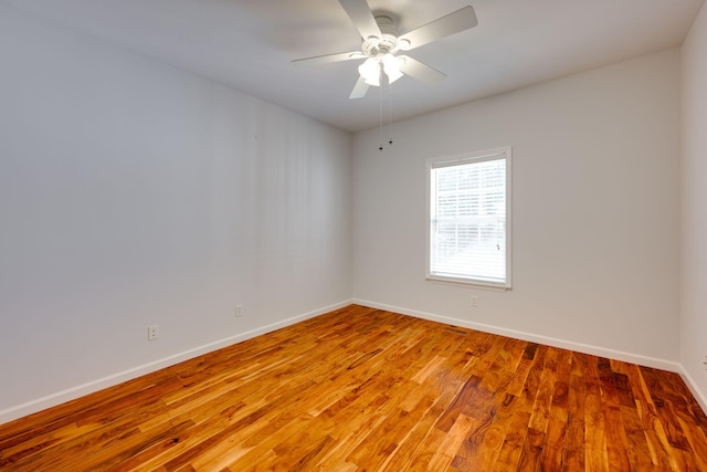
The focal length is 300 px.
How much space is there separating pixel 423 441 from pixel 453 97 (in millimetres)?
3232

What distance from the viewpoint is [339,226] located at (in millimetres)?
4457

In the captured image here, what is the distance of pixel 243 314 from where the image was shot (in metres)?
3.23

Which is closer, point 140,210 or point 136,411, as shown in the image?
point 136,411

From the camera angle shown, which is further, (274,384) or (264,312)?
(264,312)

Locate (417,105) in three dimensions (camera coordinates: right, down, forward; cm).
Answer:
(75, -154, 356)

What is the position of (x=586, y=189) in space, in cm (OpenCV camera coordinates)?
(217, -43, 282)

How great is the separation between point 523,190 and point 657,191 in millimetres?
1005

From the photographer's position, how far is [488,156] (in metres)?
3.37

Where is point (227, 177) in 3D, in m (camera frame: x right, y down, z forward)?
(-1.29, -0.60, 3.08)

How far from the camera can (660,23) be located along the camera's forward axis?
2.14 metres

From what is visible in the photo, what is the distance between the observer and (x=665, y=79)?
249 cm

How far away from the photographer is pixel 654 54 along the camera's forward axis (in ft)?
8.24

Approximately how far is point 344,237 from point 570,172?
2831 millimetres

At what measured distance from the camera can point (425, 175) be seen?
387 centimetres

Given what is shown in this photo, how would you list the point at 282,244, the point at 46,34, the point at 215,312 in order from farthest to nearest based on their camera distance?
the point at 282,244 → the point at 215,312 → the point at 46,34

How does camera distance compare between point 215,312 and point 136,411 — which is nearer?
point 136,411

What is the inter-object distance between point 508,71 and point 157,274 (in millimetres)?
3624

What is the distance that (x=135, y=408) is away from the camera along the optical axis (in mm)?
2029

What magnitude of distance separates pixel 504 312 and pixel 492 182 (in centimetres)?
144

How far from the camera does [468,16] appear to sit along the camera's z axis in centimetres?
157

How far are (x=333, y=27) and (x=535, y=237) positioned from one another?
269 cm

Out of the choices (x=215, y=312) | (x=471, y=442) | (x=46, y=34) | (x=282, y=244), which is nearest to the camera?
(x=471, y=442)
